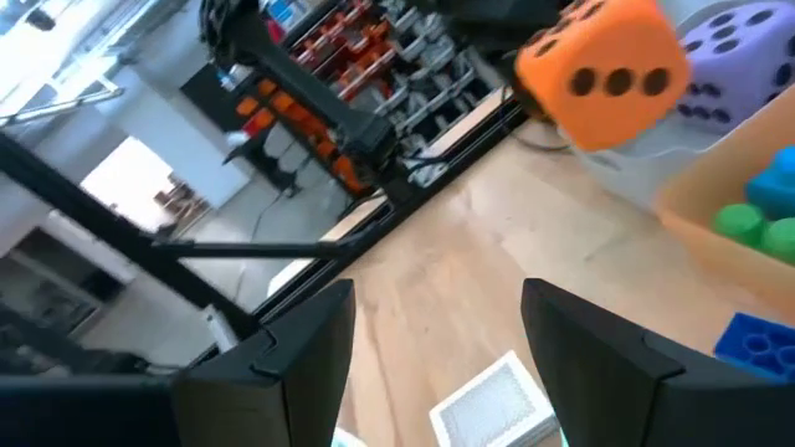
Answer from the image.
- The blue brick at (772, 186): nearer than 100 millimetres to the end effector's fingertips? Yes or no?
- no
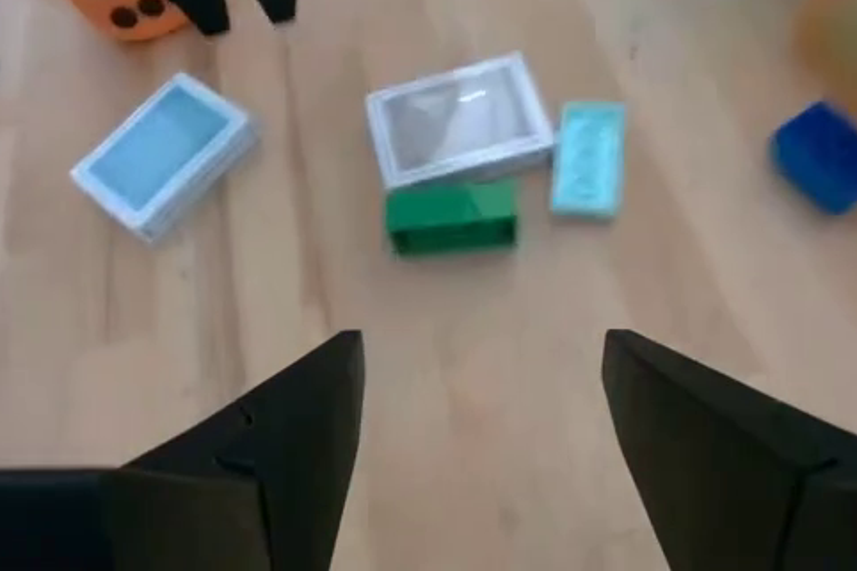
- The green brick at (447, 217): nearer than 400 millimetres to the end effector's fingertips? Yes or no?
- yes
